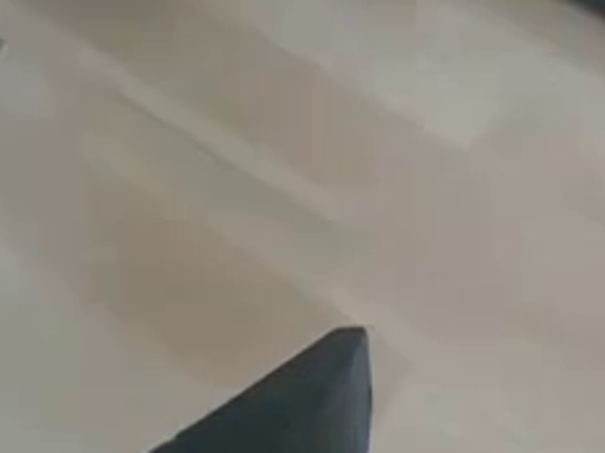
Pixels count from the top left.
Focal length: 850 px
Operator: 60 centimeters: is the spot at pixel (331, 17) farther than that from the camera?
Robot: No.
Operator: If I drew a straight line from the spot at pixel (252, 77) to the spot at pixel (454, 425), how long would it be (centimetres)?
Robot: 18.7 centimeters.
Operator: Is the spot at pixel (252, 77) less than 59 centimeters from the camera?
Robot: Yes.
Operator: Given the spot at pixel (166, 64) and the spot at pixel (174, 336), return the one closer to the camera.
Robot: The spot at pixel (174, 336).
